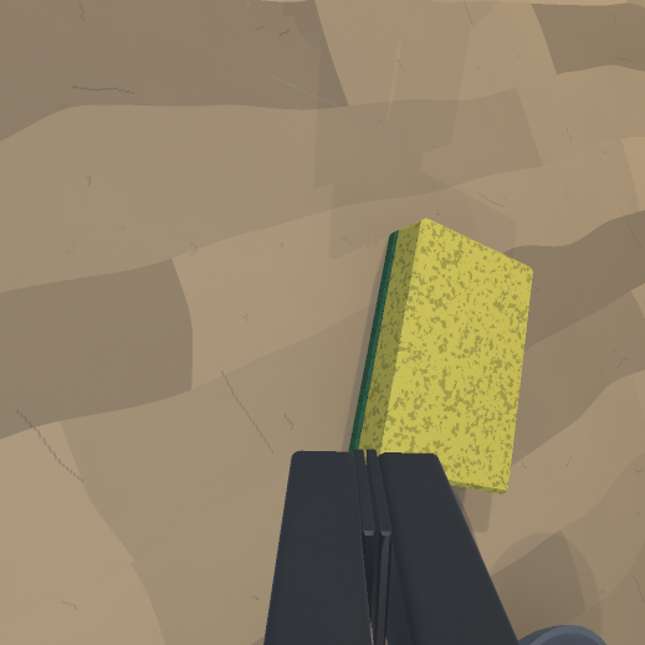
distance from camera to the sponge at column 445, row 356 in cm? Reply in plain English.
Estimated at 18.7 cm.
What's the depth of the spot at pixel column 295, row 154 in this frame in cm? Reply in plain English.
Depth: 19.4 cm.
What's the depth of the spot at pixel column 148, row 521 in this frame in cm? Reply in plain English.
Depth: 15.6 cm.
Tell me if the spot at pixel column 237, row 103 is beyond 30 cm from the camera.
nope
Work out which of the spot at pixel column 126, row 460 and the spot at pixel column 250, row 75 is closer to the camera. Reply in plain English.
Pretty sure it's the spot at pixel column 126, row 460.
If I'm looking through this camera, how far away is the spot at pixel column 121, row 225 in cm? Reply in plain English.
Its depth is about 16.1 cm.
